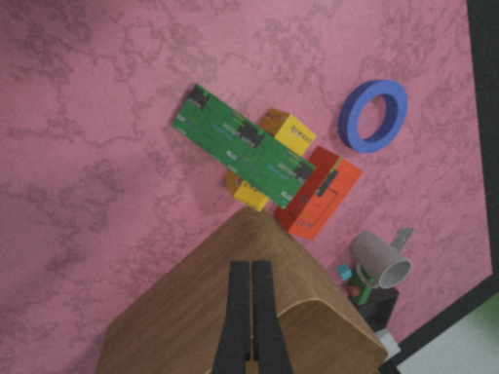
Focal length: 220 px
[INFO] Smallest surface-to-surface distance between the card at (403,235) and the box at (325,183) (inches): 11.6
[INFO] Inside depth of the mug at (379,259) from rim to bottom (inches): 3.6
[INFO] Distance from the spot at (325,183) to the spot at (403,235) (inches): 15.1
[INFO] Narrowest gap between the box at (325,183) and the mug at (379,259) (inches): 6.7
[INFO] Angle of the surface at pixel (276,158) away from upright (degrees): 54
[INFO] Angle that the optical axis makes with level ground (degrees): 59
